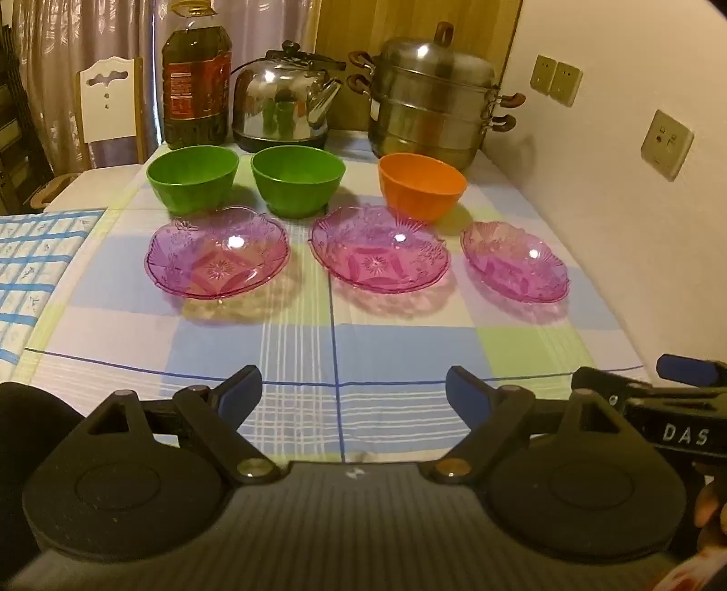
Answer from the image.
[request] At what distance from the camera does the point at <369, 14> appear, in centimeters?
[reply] 62.6 cm
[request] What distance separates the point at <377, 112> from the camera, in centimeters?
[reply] 65.8 cm
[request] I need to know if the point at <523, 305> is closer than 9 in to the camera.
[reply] no
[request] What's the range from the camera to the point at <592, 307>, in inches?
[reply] 18.4 in
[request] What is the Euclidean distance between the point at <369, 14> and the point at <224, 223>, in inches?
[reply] 25.1 in
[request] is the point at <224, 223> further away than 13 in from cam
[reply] yes
